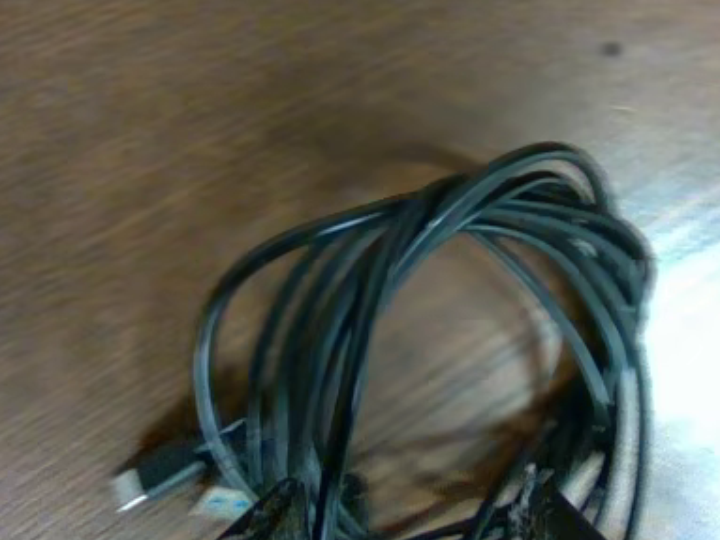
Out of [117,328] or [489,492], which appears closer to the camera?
[117,328]

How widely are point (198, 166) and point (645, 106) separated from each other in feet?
0.41

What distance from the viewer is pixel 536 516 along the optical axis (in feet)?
0.27

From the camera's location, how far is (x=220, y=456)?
0.478ft

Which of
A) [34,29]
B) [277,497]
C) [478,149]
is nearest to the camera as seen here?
[277,497]

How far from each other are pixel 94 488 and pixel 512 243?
11.9 centimetres

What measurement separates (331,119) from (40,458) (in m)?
0.10

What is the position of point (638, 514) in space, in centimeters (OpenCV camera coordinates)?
(8.8, 7.8, 18.1)

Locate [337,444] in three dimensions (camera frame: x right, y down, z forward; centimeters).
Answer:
(-0.5, 3.9, 13.7)

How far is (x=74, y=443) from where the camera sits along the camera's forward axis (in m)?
0.14

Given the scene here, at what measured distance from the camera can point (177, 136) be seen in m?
0.14

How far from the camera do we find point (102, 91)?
0.458ft

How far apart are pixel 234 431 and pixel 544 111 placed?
0.12 metres

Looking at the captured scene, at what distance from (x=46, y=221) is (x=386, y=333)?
0.267 ft

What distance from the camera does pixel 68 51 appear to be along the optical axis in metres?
0.14

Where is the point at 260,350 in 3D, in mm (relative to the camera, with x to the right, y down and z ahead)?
(-24, 20, 150)

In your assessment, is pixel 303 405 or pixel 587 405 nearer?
pixel 303 405

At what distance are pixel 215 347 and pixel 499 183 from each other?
7.9cm

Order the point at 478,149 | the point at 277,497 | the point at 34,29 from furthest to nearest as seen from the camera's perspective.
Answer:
the point at 478,149 → the point at 34,29 → the point at 277,497

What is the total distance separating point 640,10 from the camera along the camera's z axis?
0.17 meters

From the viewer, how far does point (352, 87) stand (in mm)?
152

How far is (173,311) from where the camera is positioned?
147 mm

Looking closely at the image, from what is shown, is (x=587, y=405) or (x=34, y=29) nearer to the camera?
(x=34, y=29)
